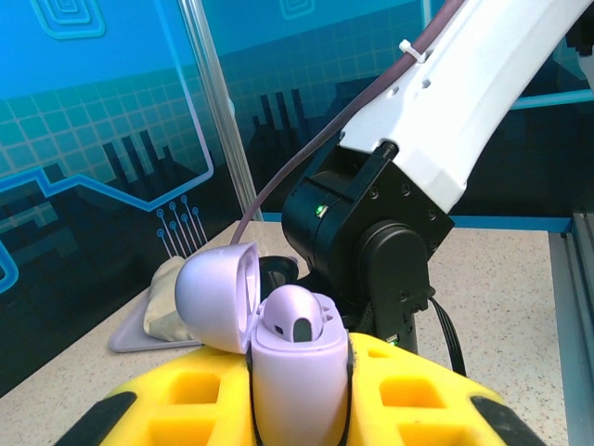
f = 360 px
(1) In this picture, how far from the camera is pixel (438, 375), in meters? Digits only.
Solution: 0.068
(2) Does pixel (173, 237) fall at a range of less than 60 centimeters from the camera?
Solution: No.
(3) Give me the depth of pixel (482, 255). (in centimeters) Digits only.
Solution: 59.2
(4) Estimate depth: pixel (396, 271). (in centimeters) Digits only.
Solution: 16.3
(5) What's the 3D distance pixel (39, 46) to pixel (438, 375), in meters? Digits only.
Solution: 0.749
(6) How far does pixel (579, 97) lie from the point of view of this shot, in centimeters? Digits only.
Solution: 56.9
